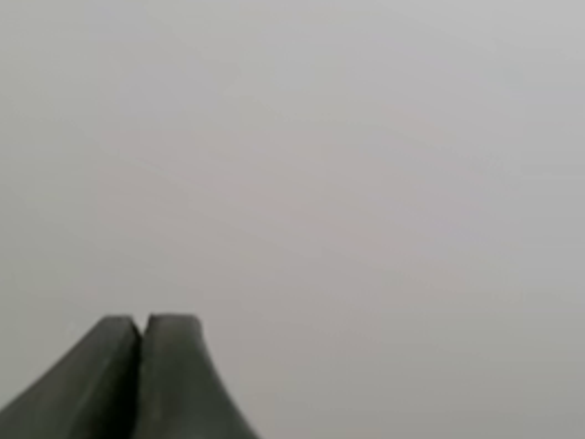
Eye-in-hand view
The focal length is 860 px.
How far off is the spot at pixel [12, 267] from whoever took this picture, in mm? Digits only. 438
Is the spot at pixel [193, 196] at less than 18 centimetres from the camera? Nope.
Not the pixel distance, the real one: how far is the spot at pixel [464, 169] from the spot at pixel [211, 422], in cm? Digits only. 37.8
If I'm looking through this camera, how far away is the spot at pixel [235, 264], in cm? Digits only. 44.7
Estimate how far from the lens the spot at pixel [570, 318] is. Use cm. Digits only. 46.9
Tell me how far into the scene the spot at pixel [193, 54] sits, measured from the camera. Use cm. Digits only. 42.7
